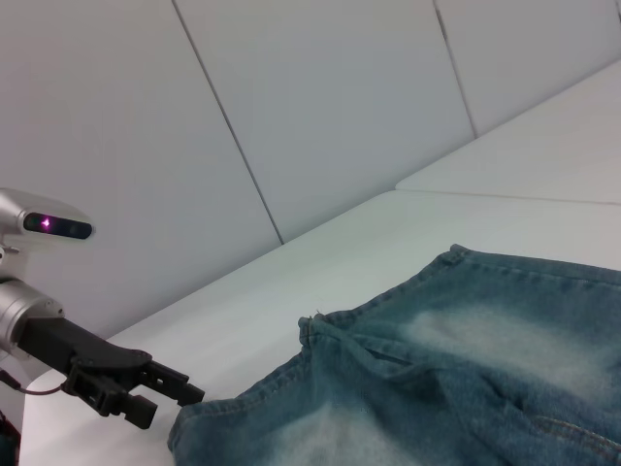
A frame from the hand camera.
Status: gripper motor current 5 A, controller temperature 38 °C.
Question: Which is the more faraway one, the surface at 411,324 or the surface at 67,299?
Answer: the surface at 67,299

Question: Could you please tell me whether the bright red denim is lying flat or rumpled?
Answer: The denim is actually blue rather than red, and it looks rumpled.

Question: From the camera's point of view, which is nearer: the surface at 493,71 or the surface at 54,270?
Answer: the surface at 54,270

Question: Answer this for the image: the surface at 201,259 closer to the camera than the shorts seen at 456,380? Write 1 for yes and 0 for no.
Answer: 0

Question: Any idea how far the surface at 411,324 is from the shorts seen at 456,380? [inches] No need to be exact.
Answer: 5 inches

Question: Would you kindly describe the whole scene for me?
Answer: A rumpled piece of blue denim with faded patches lies on a white surface. At the left is part of a robot arm with a black gripper and a sensor bar above it. Pale panels form the background, and the view is tilted.

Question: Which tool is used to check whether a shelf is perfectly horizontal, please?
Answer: A spirit level.

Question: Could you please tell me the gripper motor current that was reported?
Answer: 5 A

